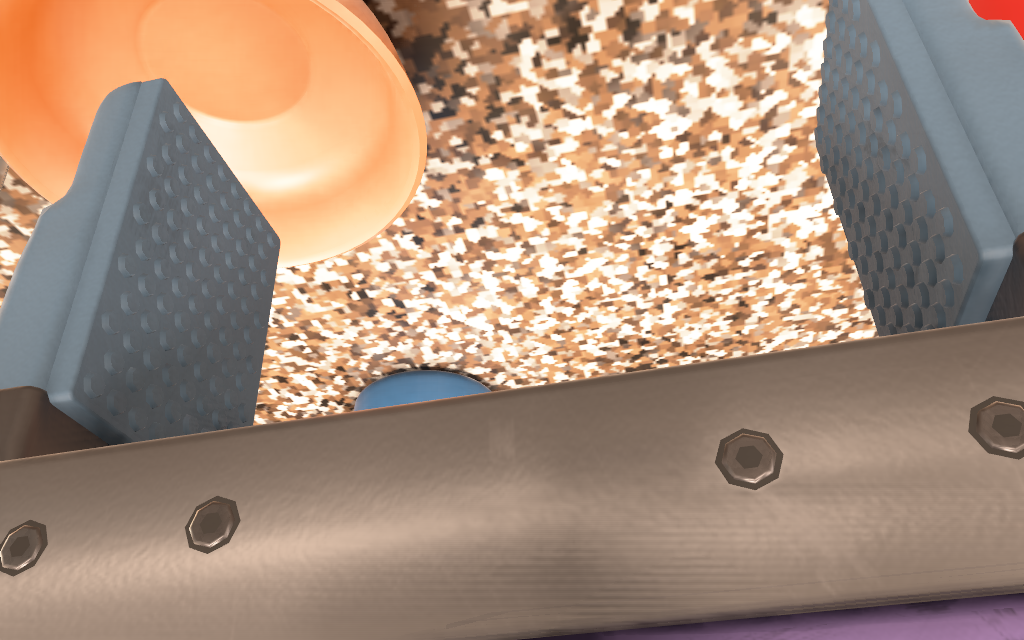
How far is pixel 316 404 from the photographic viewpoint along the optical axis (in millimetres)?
424

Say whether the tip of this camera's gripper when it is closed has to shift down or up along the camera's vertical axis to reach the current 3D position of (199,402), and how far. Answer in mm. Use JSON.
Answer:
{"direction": "down", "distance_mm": 43}

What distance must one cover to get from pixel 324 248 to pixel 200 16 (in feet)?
0.24

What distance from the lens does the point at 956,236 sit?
8.1 centimetres

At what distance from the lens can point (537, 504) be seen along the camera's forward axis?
6.4 cm

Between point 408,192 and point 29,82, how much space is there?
4.06 inches

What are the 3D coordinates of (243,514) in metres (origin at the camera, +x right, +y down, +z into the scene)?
(-0.022, 0.016, 0.070)

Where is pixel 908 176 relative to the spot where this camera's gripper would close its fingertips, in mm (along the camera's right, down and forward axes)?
(43, 16, -37)

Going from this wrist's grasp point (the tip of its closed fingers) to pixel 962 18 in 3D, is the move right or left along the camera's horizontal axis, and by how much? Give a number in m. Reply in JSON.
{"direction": "right", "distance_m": 0.049}

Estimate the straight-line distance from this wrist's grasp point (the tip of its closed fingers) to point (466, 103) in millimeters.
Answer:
143

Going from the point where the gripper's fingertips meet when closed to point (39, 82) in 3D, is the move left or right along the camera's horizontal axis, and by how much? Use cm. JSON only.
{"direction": "left", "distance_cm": 12.6}

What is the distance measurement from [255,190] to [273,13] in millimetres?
62

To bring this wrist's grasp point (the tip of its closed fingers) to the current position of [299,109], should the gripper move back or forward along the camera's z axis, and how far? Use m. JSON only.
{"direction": "forward", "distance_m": 0.128}

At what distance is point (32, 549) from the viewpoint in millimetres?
72

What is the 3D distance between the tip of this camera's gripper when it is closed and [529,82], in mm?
138

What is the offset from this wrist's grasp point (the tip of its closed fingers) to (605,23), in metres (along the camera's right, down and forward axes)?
(0.027, -0.053, 0.115)

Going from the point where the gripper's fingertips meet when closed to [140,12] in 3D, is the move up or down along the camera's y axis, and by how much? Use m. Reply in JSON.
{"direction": "up", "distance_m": 0.050}

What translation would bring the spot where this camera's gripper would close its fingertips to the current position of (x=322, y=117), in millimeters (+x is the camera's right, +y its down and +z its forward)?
(-57, -30, 128)

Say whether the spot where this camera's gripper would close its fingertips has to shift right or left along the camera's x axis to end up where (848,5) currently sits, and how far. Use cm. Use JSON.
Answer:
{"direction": "right", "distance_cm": 4.1}

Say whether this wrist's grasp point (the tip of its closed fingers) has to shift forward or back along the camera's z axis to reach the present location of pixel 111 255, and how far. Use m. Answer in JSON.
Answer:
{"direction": "back", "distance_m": 0.026}
